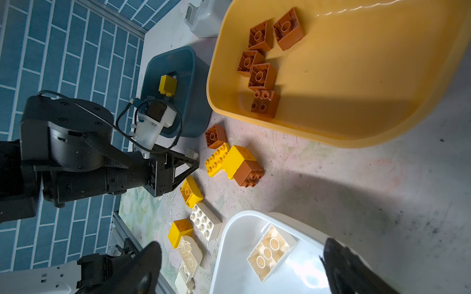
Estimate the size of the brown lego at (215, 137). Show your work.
Physical span ~ 3.9 cm
Edges: (213, 125), (218, 147)
Apparent span = sqrt((218 - 213)**2 + (147 - 125)**2) = 23 px
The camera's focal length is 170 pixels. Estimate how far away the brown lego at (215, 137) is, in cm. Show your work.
Distance from the camera = focal length * physical span / apparent span = 170 * 3.9 / 23 = 28.8 cm
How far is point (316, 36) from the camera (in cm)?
21.6
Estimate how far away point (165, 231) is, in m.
0.420
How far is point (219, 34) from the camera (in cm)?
24.7
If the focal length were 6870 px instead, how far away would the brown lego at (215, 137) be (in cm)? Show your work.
Distance from the camera = focal length * physical span / apparent span = 6870 * 3.9 / 23 = 1164.9 cm
